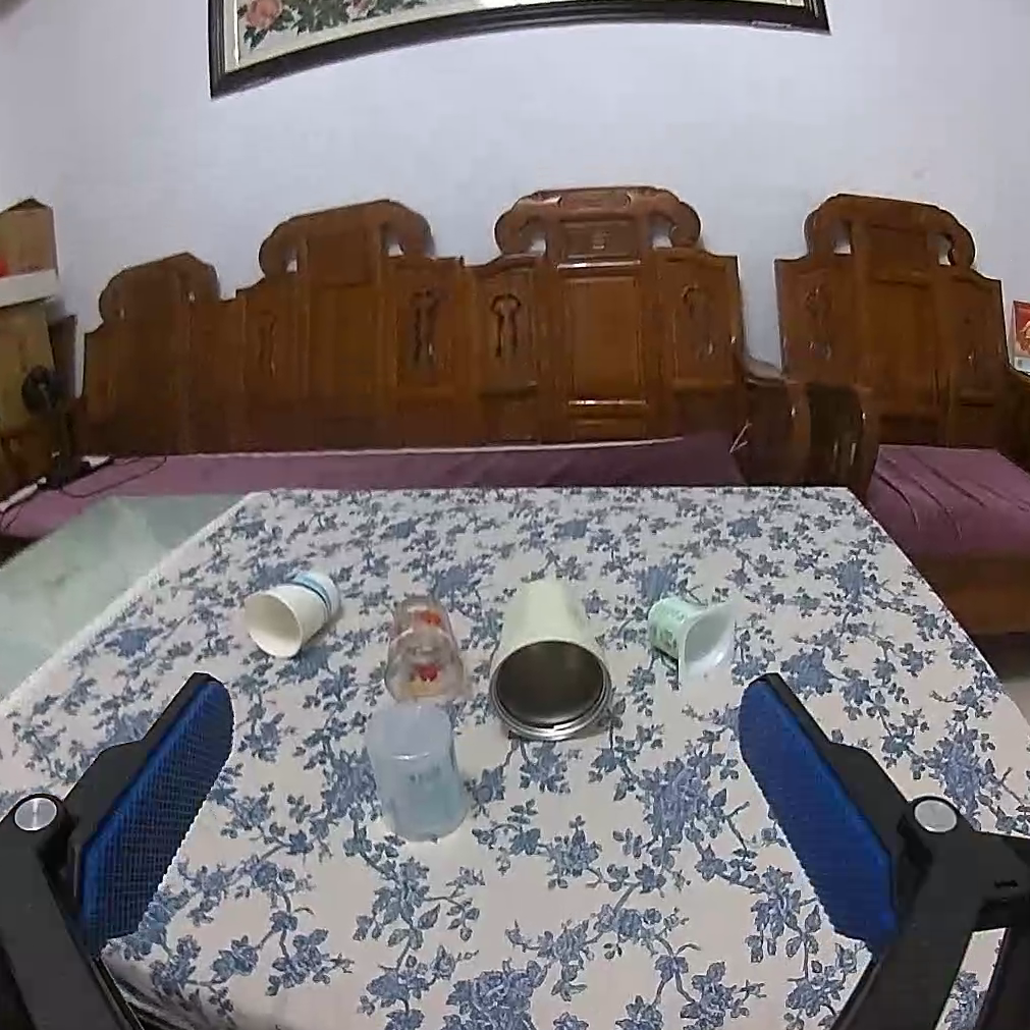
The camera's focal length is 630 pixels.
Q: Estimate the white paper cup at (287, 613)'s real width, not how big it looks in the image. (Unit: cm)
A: 6.3 cm
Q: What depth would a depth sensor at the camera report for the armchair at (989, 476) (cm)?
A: 107.6 cm
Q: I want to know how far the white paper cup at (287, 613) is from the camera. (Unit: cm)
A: 57.8 cm
